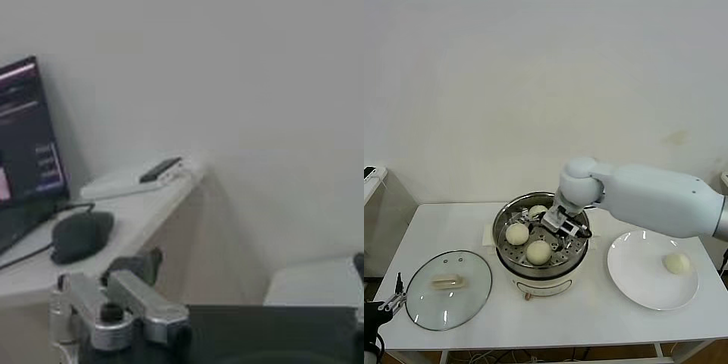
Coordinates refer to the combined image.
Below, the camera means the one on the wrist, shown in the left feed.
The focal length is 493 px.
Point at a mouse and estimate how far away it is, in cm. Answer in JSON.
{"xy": [81, 232], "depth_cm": 56.5}
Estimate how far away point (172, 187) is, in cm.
72.2
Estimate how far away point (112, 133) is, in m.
0.843
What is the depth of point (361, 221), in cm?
76.0
